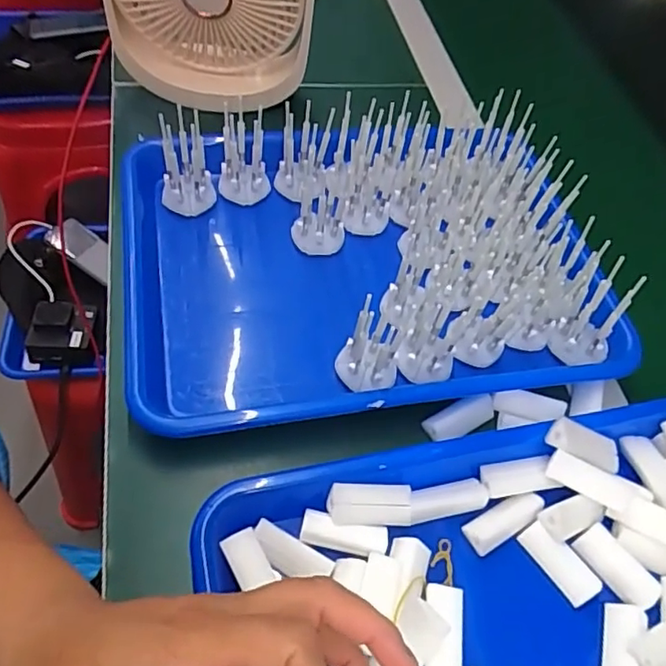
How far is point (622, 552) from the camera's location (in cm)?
32.5

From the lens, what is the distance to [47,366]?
2.289 feet

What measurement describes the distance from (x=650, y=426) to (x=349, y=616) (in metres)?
0.246

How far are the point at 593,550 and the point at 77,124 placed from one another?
855 millimetres

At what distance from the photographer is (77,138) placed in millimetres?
865

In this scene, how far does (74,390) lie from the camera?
0.724 meters

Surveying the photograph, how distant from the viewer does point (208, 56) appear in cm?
50.3

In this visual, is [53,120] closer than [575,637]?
No

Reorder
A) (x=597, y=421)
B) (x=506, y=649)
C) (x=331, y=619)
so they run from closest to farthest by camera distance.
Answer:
(x=331, y=619)
(x=506, y=649)
(x=597, y=421)

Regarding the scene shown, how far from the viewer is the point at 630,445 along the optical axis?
1.178 feet

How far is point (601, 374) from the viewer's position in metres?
0.378

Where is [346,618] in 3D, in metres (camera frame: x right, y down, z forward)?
(0.005, 0.108, 0.220)

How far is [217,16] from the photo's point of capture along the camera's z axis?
451mm

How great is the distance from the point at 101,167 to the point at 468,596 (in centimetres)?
85.2

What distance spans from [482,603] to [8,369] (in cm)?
60.9

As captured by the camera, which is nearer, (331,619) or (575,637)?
(331,619)

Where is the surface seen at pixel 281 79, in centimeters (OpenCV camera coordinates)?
(-4.5, -22.1, 50.7)

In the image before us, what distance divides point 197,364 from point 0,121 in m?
0.700

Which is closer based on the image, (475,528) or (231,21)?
(475,528)

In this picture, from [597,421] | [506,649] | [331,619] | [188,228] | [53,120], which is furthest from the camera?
[53,120]

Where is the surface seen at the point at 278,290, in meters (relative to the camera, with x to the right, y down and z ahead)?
(-0.039, -0.030, 0.411)

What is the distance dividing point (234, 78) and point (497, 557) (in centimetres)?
43.6

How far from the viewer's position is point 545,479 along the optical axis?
33.6 centimetres
